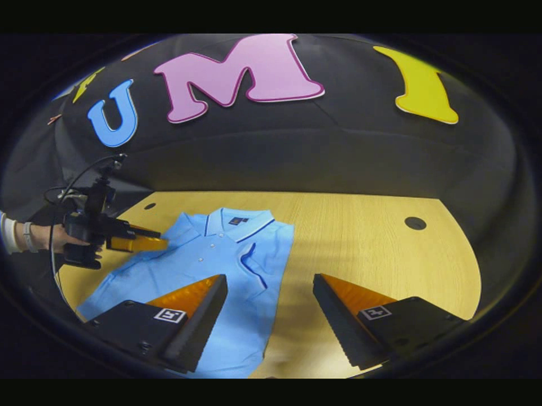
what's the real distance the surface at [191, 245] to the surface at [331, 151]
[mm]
Approx. 420 mm
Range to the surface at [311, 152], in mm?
Approx. 391 mm
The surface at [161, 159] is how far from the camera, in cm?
Approx. 47.1 cm
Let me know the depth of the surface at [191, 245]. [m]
Approx. 0.367 m
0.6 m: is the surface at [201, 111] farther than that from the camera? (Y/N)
N
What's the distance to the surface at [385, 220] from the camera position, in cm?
Approx. 36.8 cm
